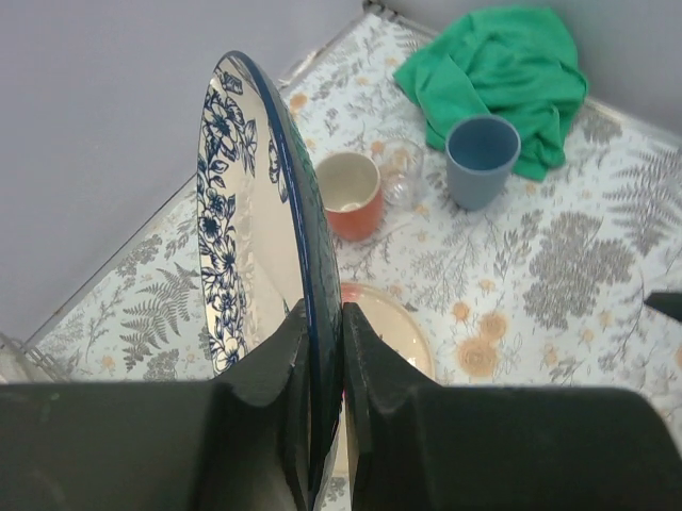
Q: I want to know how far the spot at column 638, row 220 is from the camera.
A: 492 millimetres
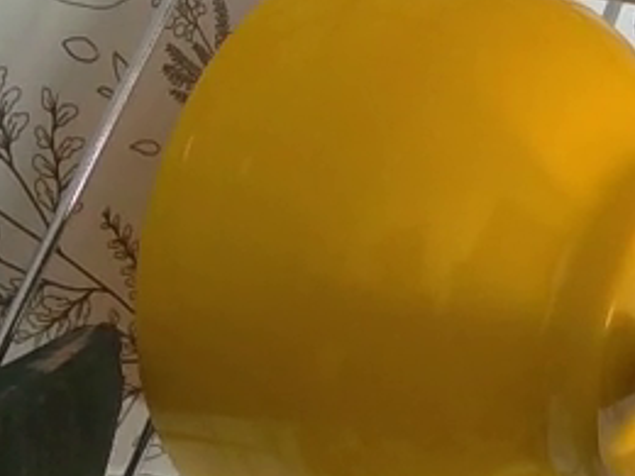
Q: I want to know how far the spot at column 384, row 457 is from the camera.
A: 126 millimetres
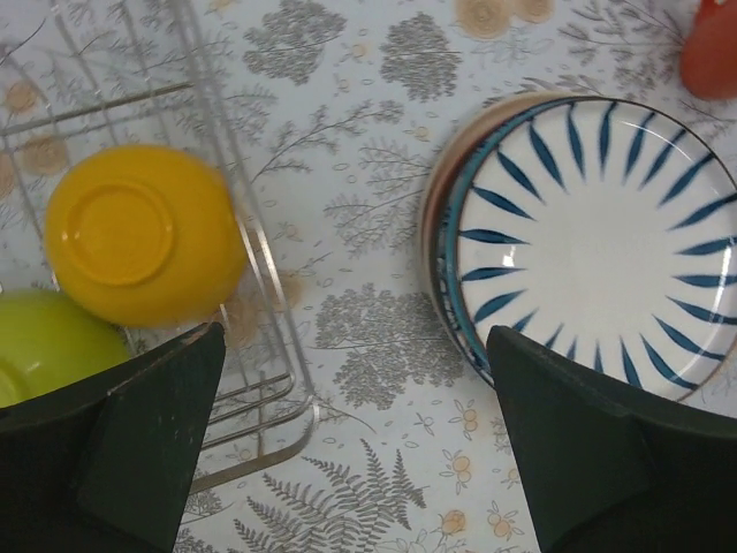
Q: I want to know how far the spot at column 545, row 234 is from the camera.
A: 286 millimetres
